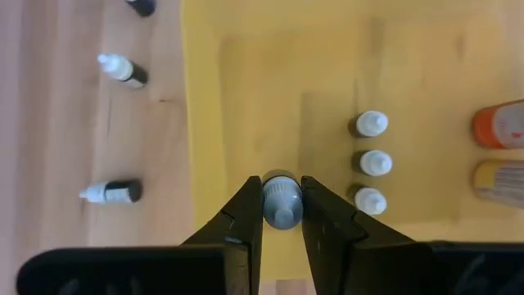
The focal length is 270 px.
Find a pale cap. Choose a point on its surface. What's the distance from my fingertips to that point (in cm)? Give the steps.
Where the fingertips would meet: pixel (286, 190), depth ≈ 10.9 cm
Pale cap: pixel (282, 199), depth ≈ 9.2 cm
Forward = object depth − fingertip depth = 9.2 − 10.9 = -1.7 cm
Right of the fingertips ≈ -0.3 cm
Down from the fingertips ≈ 0.0 cm
Straight-line distance = √(forward² + right² + down²) = √((-1.7)² + (-0.3)² + 0.0²) = 1.7 cm
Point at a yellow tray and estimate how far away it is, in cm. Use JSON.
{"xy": [270, 91], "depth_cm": 22.4}
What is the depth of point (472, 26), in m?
0.216
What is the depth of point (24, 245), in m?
0.232
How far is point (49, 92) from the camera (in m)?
0.236
